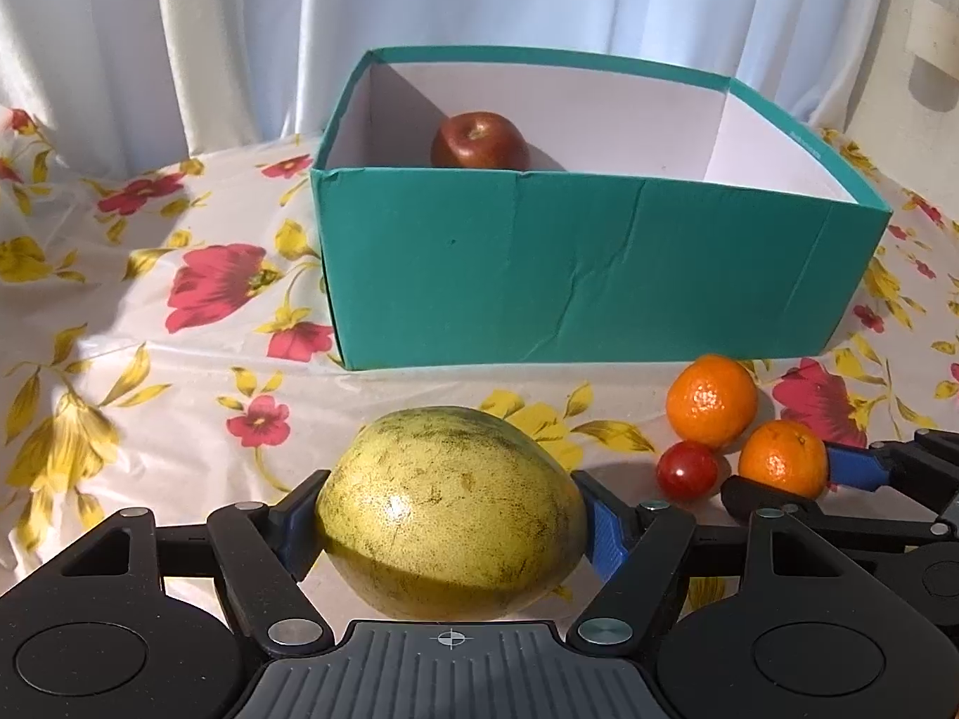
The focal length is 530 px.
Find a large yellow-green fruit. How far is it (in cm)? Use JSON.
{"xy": [446, 518], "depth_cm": 9.7}
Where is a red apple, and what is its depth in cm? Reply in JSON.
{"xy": [469, 140], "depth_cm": 33.1}
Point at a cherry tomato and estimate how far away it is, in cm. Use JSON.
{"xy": [687, 467], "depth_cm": 20.2}
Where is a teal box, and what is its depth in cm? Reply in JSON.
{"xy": [676, 219], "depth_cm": 19.7}
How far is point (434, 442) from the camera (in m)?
0.106
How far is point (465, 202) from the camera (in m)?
0.191
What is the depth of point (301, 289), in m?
0.300
